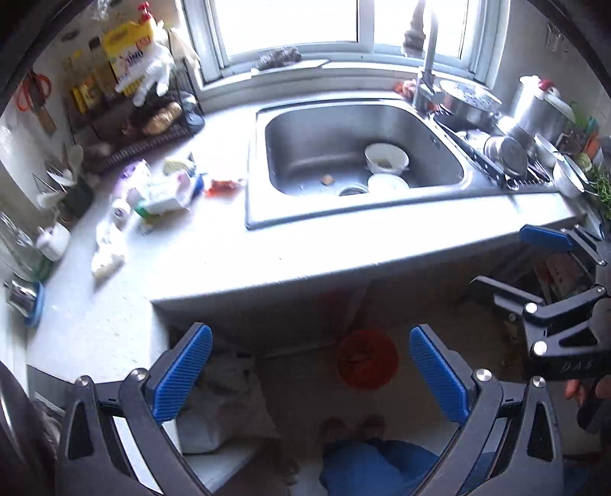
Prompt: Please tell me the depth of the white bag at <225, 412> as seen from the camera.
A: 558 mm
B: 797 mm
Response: A

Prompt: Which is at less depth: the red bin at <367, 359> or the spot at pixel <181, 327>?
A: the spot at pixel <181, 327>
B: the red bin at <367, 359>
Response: A

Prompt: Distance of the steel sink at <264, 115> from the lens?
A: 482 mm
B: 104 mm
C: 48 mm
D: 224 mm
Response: A

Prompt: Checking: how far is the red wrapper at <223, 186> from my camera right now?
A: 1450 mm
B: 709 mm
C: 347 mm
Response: C

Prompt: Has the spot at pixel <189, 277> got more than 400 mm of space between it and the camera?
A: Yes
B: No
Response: B

